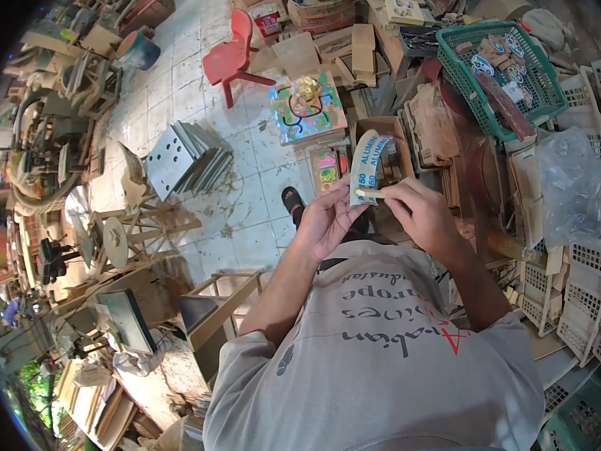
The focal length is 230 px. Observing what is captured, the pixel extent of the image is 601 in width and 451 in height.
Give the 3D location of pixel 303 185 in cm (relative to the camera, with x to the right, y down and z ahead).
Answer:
(1.4, -22.7, 131.7)

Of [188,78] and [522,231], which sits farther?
[188,78]

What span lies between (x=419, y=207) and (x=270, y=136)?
1239 mm

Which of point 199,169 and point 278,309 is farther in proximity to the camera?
point 199,169

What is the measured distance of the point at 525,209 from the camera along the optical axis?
0.30 meters

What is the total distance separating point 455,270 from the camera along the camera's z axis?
0.28m

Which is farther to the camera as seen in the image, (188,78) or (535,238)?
(188,78)

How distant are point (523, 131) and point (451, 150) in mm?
513

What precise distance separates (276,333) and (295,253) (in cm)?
13.4

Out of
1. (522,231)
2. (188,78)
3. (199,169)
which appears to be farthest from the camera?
(188,78)

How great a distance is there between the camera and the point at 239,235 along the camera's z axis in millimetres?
1414

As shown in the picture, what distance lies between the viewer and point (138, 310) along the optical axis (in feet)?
2.84

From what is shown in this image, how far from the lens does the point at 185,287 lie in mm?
1532

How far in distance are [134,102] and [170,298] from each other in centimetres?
173.6

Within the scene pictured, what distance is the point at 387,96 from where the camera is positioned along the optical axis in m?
1.10

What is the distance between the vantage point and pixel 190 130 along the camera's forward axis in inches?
45.37

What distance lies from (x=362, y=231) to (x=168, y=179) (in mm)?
1081

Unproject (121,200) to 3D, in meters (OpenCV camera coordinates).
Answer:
(-1.562, -0.224, 1.578)

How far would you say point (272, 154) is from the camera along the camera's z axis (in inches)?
52.82

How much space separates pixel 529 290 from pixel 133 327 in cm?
161.8

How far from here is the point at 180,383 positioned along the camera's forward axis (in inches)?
68.99

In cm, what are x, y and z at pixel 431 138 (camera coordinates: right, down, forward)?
(48.0, -32.9, 72.6)

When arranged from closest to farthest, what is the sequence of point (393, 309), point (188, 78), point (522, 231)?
point (393, 309) → point (522, 231) → point (188, 78)
